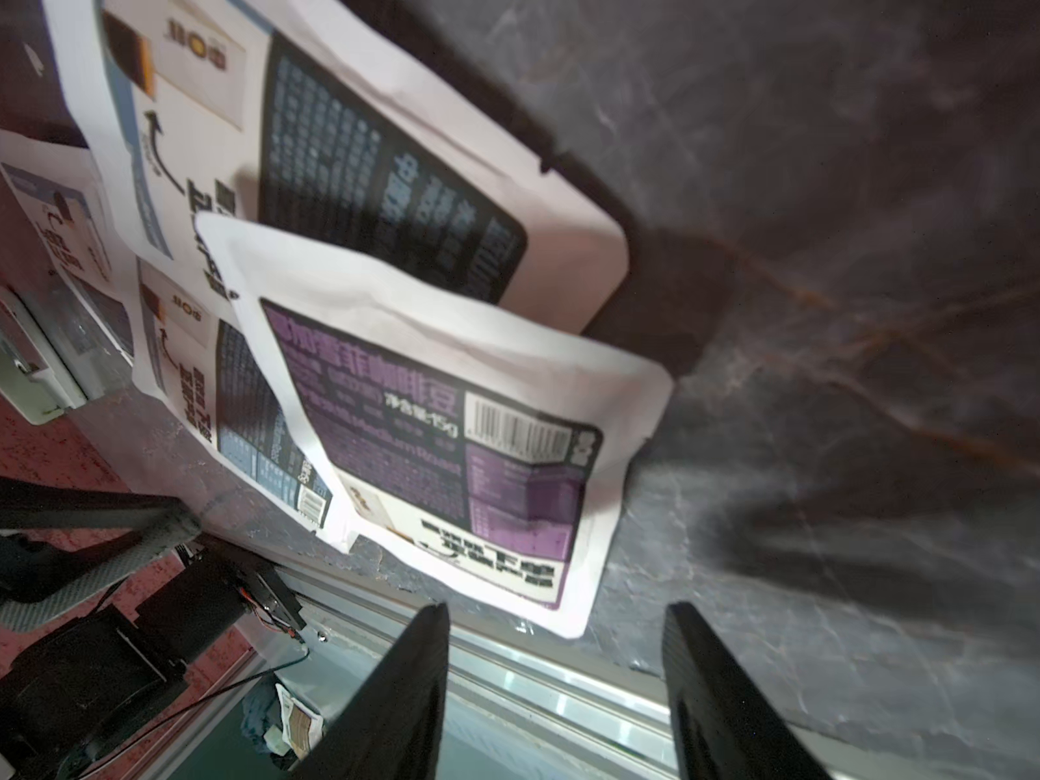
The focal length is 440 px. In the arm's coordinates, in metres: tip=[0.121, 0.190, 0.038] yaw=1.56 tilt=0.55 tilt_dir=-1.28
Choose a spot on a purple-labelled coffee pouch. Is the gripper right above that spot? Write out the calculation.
Purple-labelled coffee pouch: pixel (448, 439)
Where the gripper would land: (601, 542)
Gap right in the image: about -0.031 m
Gap up in the image: about 0.033 m
Image right, in the arm's axes = (cos(yaw), sin(yaw)) = (cos(1.56), sin(1.56)) = (0.011, 1.000)
Image up, in the arm's axes = (-sin(yaw), cos(yaw)) = (-1.000, 0.011)
Move = gap right * image right + gap up * image up = -0.031 * (0.011, 1.000) + 0.033 * (-1.000, 0.011) = (-0.033, -0.031) m
Target = tip + move = (0.121, 0.190) + (-0.033, -0.031) = (0.088, 0.159) m
Distance to move = sqrt((-0.033)^2 + (-0.031)^2) = 0.045 m
Lined up (within 0.02 m)? 0.045 >= 0.02, so no
